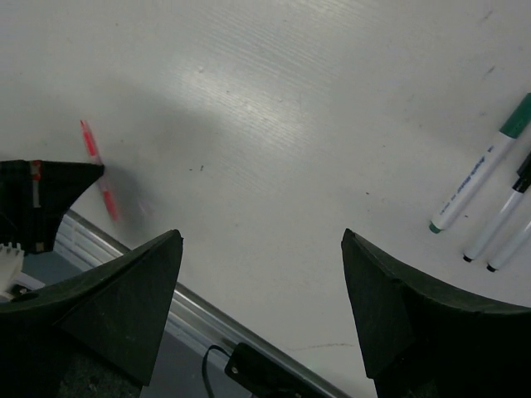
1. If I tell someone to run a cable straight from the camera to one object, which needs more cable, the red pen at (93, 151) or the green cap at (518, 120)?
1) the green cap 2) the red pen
2
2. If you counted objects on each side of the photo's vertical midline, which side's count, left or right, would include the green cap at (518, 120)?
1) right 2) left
1
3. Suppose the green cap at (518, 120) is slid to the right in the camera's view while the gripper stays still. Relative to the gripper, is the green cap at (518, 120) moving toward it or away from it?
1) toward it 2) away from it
2
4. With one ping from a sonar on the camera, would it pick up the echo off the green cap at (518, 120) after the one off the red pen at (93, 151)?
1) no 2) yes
1
